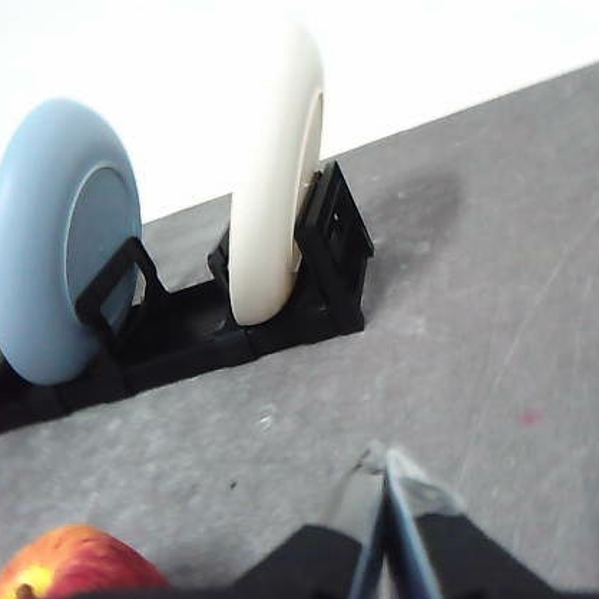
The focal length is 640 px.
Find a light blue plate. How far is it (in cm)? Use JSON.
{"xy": [65, 202], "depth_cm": 39.8}
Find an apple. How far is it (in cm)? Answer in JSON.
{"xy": [78, 558], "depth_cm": 23.7}
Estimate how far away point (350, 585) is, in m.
0.082
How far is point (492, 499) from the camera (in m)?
0.272
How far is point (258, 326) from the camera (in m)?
0.430
